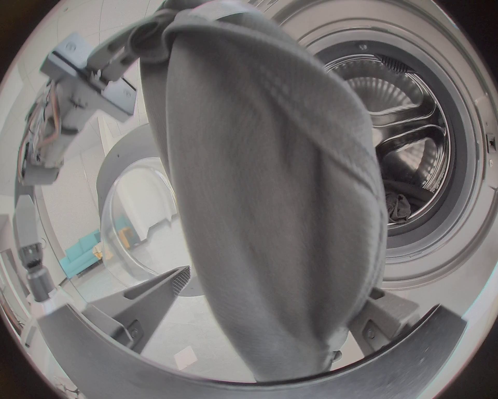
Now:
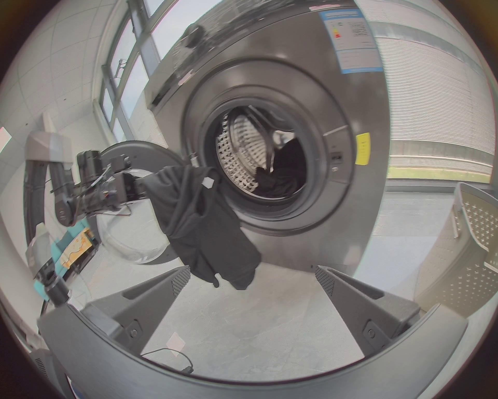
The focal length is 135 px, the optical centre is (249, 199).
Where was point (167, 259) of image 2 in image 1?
[191, 293]
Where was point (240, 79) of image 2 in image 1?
[338, 11]
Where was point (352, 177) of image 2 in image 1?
out of view
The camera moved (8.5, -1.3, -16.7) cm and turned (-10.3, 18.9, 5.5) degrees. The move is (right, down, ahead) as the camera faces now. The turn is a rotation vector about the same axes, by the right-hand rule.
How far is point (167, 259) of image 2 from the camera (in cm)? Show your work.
In image 1: (191, 293)
Lens distortion: too large to triangulate
Depth ≈ 44.0 cm
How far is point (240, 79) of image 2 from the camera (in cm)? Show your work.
In image 1: (338, 11)
Lens distortion: too large to triangulate
Depth ≈ 19.8 cm
